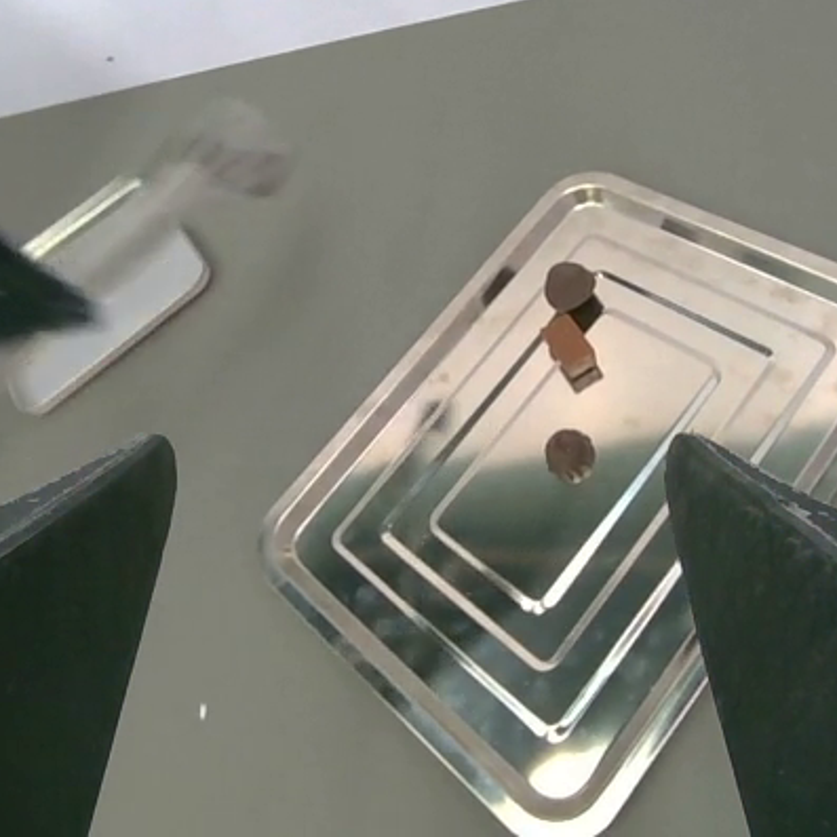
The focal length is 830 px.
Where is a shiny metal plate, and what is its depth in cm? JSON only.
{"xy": [507, 599], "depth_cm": 44.7}
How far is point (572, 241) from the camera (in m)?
0.561
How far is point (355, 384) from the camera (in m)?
0.557
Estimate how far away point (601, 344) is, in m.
0.512
